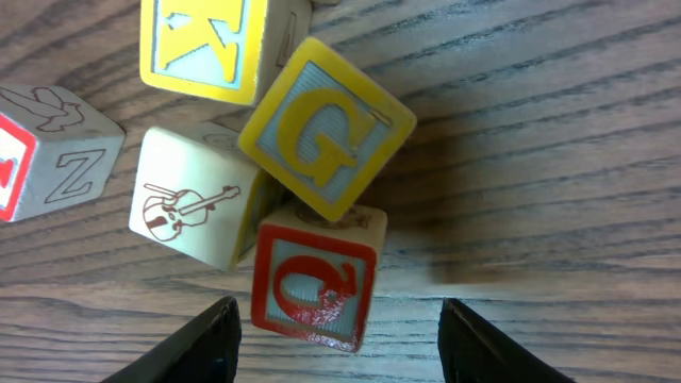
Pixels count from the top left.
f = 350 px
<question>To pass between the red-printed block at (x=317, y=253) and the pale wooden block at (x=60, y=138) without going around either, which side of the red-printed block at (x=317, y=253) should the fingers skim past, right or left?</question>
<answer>left</answer>
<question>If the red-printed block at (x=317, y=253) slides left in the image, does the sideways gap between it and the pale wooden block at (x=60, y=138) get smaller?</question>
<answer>yes</answer>
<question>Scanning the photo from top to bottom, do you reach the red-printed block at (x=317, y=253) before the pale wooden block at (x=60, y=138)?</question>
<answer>no</answer>
